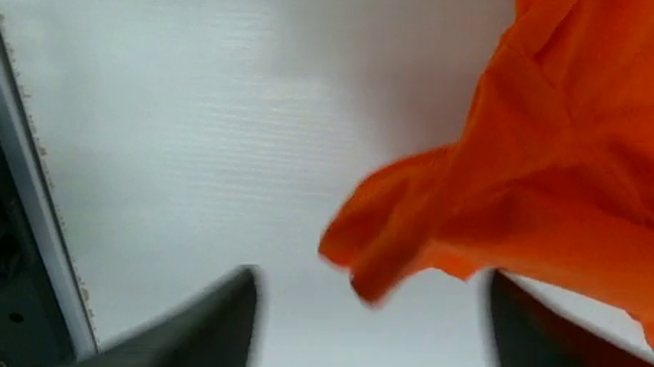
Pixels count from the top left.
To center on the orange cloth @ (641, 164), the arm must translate right.
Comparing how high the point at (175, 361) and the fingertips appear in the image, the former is lower.
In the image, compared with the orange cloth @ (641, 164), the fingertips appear lower.
